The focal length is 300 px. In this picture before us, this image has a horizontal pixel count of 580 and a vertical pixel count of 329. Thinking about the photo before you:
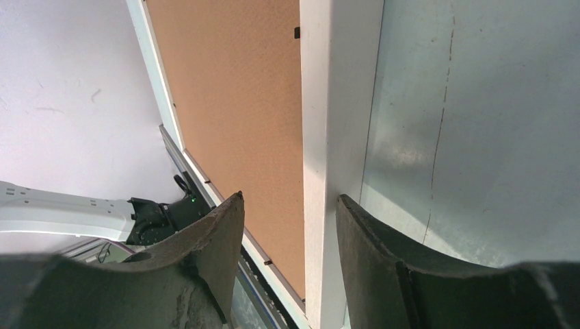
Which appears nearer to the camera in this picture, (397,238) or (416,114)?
(397,238)

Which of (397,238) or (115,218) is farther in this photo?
(115,218)

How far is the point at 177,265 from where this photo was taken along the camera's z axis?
6.4 centimetres

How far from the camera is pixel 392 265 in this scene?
6.7cm

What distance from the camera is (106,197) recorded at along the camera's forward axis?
81.8cm

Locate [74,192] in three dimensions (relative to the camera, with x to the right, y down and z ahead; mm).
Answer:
(-569, 72, 763)

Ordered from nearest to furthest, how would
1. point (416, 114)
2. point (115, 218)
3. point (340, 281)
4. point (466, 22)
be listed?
point (466, 22), point (416, 114), point (340, 281), point (115, 218)

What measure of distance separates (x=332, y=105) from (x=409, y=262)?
0.066 metres

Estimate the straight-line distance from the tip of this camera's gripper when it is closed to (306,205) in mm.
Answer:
11

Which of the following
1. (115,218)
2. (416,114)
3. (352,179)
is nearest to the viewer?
(416,114)

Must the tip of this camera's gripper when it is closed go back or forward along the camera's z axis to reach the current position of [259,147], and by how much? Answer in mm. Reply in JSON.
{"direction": "forward", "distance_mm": 75}

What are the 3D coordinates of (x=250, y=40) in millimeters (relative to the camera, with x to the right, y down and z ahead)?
(-26, -75, 179)

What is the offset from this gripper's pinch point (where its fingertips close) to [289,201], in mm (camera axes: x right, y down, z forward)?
(0, 10, 61)

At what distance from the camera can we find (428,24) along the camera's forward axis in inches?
3.73

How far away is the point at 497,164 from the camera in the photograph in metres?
0.093

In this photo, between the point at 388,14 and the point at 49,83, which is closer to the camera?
the point at 388,14

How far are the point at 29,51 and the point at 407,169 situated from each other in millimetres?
758

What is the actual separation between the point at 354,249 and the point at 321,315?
0.109 meters

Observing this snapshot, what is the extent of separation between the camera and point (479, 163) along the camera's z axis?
0.321 feet

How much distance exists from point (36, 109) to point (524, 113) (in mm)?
829

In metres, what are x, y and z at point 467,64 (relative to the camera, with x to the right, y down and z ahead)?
(0.054, -0.031, 0.090)

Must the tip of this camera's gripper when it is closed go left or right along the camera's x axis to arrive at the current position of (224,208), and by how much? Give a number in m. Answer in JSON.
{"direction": "left", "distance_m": 0.025}

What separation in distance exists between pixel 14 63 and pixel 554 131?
2.654ft

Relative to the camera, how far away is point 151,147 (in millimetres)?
825

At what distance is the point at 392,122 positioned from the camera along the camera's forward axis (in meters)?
0.121

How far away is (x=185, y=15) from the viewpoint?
276 mm

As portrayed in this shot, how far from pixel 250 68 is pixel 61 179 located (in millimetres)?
770
